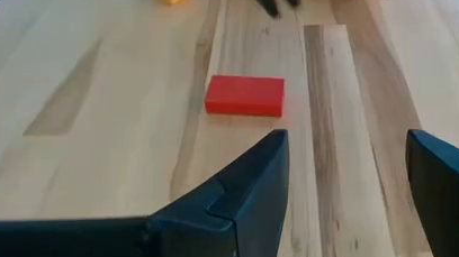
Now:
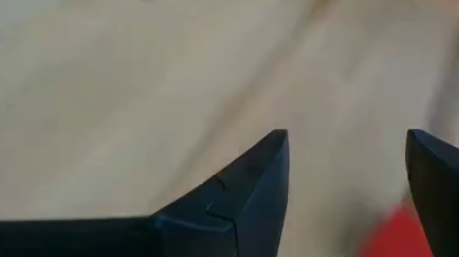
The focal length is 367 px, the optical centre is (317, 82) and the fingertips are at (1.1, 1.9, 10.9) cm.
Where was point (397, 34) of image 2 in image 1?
[264, 58]
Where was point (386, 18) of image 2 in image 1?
[251, 50]
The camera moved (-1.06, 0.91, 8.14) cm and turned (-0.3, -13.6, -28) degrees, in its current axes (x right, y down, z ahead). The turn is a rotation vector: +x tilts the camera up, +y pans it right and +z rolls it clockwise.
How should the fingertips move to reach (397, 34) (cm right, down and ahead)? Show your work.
In image 1: (264, 58)
Lens distortion: small
With the camera's turn undone = (264, 58) rotated by (0.3, 13.6, 28) degrees = (366, 55)
Shift in x = 366 - 397 = -31 px
Pixels from centre = 366 - 317 = 49 px
Depth = (focal length · move right - pixels from centre · move ahead) / shift = (367 · (-1.06) - 49 · 8.14) / (-31) = (-389.02 - 398.86) / (-31) = -787.88 / (-31) = 25.4 cm
Right of the camera = (x - centre x) · depth / focal length = (397 - 317) · 25.4 / 367 = 5.5 cm
Down from the camera = (y - centre y) · depth / focal length = (34 - 82) · 25.4 / 367 = -3.3 cm
From the fingertips = (right, down, depth) - fingertips = (5.5, -3.3, 25.4) - (1.1, 1.9, 10.9) = (4.4, -5.2, 14.5) cm
Would the fingertips close on that exact spot? no
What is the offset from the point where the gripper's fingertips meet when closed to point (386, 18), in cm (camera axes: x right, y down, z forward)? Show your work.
In image 1: (251, 50)
Lens distortion: small
With the camera's turn undone = (251, 50) rotated by (0.3, 13.6, 28) degrees = (358, 42)
Shift in x = 358 - 386 = -28 px
Pixels from centre = 358 - 317 = 41 px
Depth = (focal length · move right - pixels from centre · move ahead) / shift = (367 · (-1.06) - 41 · 8.14) / (-28) = (-389.02 - 333.74) / (-28) = -722.76 / (-28) = 25.8 cm
Right of the camera = (x - centre x) · depth / focal length = (386 - 317) · 25.8 / 367 = 4.9 cm
Down from the camera = (y - centre y) · depth / focal length = (18 - 82) · 25.8 / 367 = -4.5 cm
From the fingertips = (right, down, depth) - fingertips = (4.9, -4.5, 25.8) - (1.1, 1.9, 10.9) = (3.8, -6.4, 14.9) cm
Would the fingertips close on that exact spot? no
